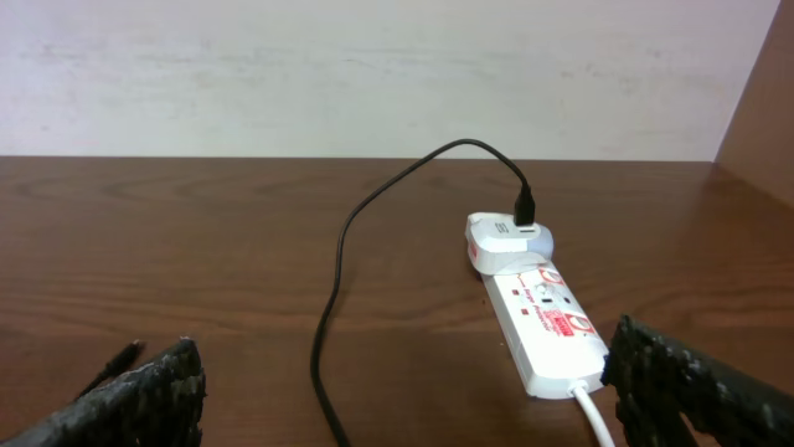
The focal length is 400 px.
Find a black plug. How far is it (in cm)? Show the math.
Location: (525, 203)
Endpoints: (524, 185), (524, 225)
Span in the image = 225 - 185 = 40 px
Physical span ~ 3.4 cm
Depth = focal length * physical span / span in the image = 400 * 3.4 / 40 = 34.0 cm
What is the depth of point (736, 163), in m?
0.600
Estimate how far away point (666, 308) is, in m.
0.349
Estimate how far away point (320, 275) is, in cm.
37.8
